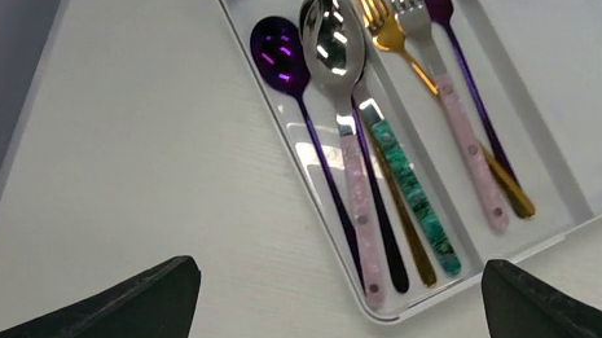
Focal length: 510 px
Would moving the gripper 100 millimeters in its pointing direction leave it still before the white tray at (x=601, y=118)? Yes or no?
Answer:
yes
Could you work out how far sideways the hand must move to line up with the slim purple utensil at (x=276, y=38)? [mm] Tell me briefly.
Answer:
About 52 millimeters left.
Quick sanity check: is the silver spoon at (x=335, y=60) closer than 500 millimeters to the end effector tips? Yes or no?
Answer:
yes
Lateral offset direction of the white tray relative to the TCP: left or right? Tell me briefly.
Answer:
Confirmed: right.
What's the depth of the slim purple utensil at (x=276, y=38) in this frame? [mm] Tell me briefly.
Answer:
Roughly 345 millimeters.
